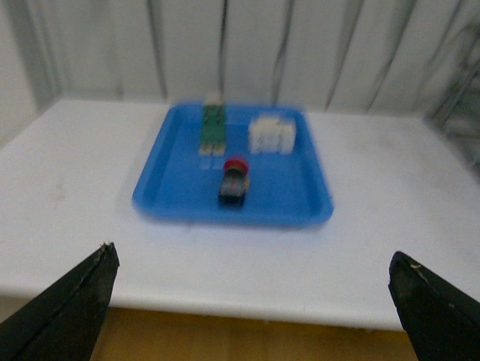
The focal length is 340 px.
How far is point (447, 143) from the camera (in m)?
0.606
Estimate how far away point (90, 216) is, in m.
0.453
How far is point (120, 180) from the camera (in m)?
0.514
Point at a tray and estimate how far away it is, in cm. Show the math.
Location: (168, 190)
Edge pixels: (147, 160), (321, 169)
Size in the image = sqrt((321 - 147)^2 + (169 - 160)^2) = 174 px
True size ≈ 25.7 cm
Depth = focal length * true size / size in the image = 340 * 25.7 / 174 = 50.2 cm
